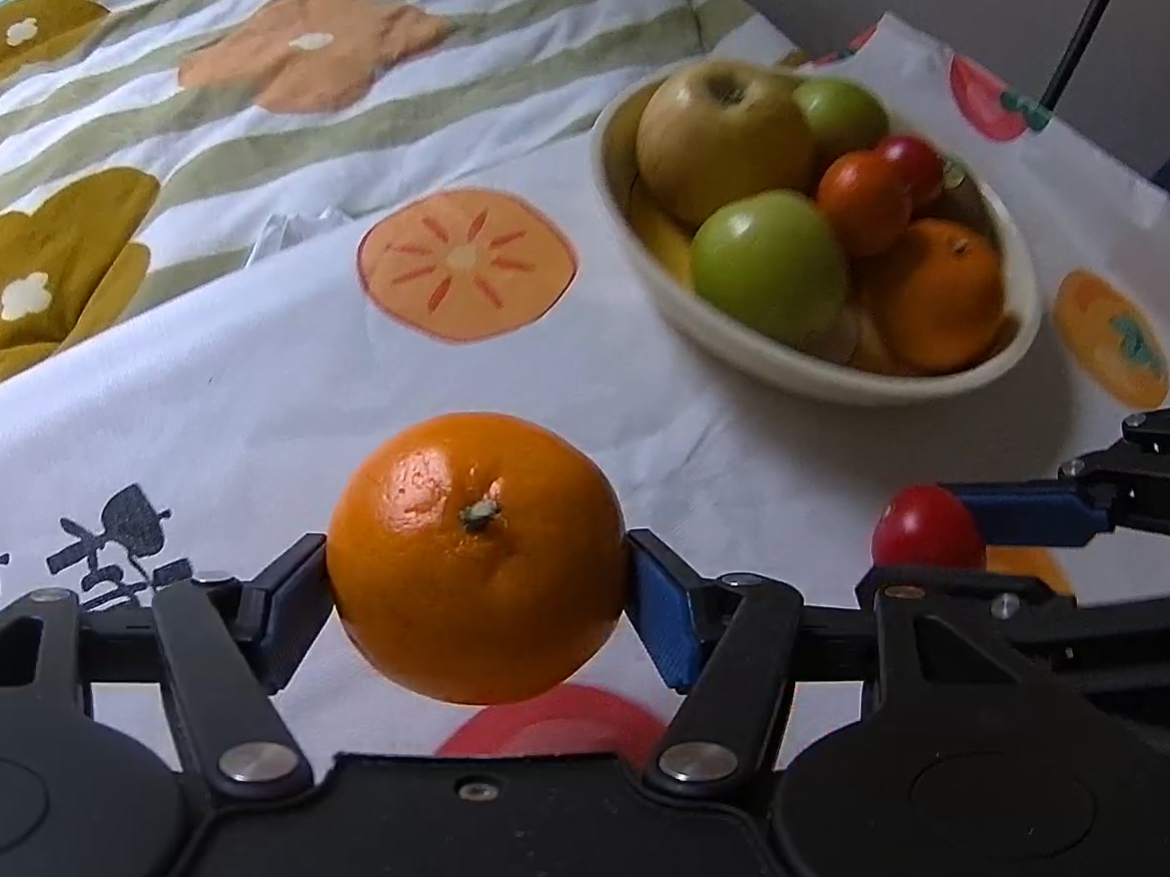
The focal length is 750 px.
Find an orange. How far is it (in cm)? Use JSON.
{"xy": [478, 553], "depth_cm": 12.3}
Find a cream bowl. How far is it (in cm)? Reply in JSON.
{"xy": [742, 346], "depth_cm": 22.7}
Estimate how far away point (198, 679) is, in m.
0.076
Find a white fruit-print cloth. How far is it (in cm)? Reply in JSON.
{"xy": [253, 406], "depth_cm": 25.0}
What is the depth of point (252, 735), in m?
0.066
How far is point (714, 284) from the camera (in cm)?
23.5
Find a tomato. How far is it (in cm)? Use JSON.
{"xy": [927, 530], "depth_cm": 16.3}
